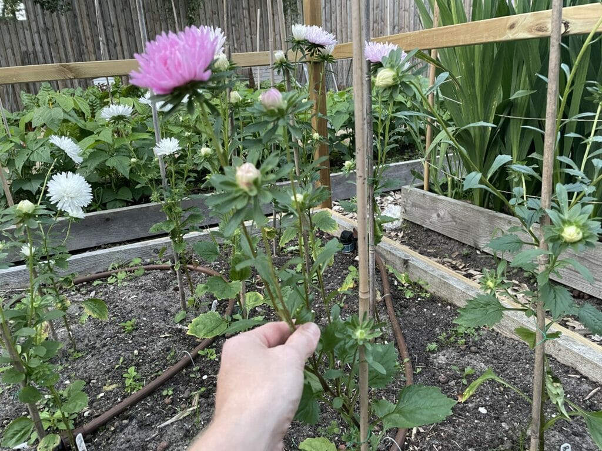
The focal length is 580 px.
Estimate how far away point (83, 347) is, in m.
1.183
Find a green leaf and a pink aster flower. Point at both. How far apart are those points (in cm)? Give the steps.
Green leaf: at (420, 407), depth ≈ 75.7 cm
Pink aster flower: at (177, 59), depth ≈ 50.4 cm
Gap across the image ≈ 46.7 cm
Depth gap = 75.7 - 50.4 = 25.3 cm
Distance = √(gap across the image² + depth gap²) = √(46.7² + 25.3²) = 53.1 cm
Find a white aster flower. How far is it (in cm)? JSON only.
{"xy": [70, 193], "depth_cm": 104.6}
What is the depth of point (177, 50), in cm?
50.9
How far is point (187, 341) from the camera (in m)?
1.182
